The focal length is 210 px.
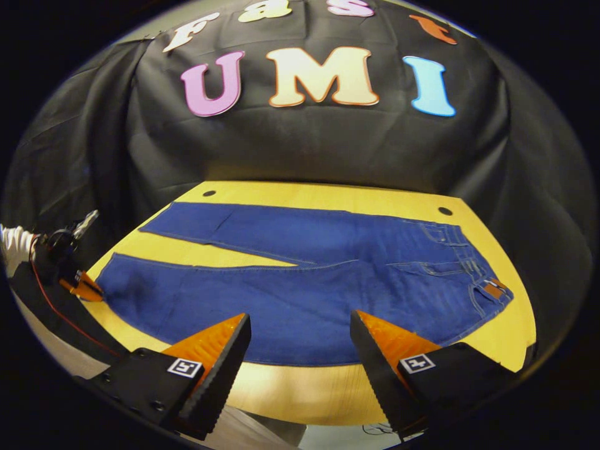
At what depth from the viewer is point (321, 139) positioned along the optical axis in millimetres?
638

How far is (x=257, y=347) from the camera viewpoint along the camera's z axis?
0.22 m

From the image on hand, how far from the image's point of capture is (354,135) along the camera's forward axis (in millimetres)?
608

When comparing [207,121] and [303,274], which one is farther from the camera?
[207,121]

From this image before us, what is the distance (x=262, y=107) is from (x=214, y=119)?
207mm

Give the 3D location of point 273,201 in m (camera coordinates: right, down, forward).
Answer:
(-0.081, -0.082, 0.607)

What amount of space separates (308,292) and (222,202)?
45.6 centimetres

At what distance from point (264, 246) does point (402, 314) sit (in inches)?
11.97

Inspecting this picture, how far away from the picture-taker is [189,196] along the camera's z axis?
0.69 metres

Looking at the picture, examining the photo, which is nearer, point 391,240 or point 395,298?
point 395,298

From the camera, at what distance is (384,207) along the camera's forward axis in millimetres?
562

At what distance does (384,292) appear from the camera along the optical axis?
30.0 centimetres

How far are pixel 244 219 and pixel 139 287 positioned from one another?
1.083 ft

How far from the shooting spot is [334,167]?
0.69 meters

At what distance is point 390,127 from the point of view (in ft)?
1.86

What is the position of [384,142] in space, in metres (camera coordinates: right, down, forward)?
(0.293, -0.325, 0.600)

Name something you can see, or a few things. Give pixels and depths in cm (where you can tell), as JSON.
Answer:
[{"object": "jeans", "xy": [305, 280], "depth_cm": 33.4}, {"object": "desk", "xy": [299, 388]}]

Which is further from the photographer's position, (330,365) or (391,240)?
(391,240)
